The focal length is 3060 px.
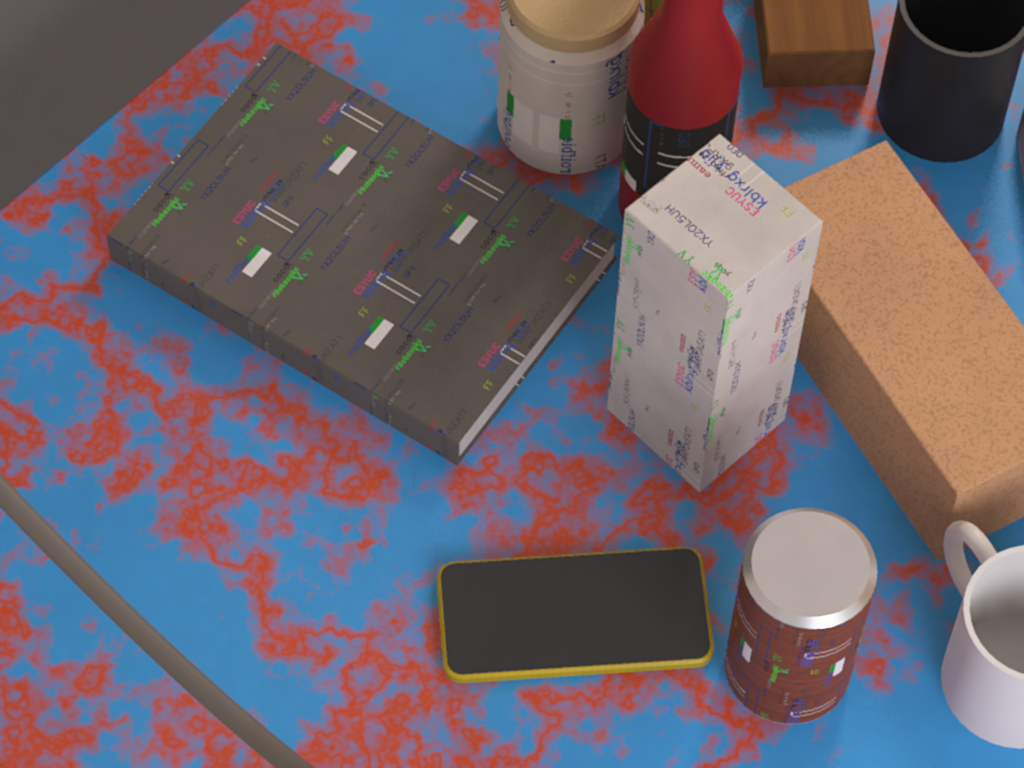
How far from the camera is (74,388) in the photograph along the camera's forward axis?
5.505 ft

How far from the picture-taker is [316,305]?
1679 mm

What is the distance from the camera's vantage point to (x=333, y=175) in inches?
67.82

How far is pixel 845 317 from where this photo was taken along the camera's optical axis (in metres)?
1.621

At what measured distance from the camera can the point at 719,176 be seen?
59.69 inches

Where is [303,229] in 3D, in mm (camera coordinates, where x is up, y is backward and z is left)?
(86, -1704, 116)

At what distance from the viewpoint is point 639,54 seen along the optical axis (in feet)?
5.300

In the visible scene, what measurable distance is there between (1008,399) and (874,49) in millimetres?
264

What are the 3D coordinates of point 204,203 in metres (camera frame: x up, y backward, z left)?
(0.101, -1.711, 0.172)

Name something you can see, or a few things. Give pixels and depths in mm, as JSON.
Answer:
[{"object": "mug", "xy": [1000, 631], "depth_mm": 1609}, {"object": "phone", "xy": [574, 614], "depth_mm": 1605}]

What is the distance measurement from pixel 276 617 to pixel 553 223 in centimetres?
27.6

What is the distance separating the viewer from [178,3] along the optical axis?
6.506ft

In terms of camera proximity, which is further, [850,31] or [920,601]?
[850,31]

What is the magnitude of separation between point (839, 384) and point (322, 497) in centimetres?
28.5

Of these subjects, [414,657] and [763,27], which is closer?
[414,657]

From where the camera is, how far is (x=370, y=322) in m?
1.674

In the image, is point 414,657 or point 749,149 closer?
point 414,657

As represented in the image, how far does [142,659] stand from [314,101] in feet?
1.147
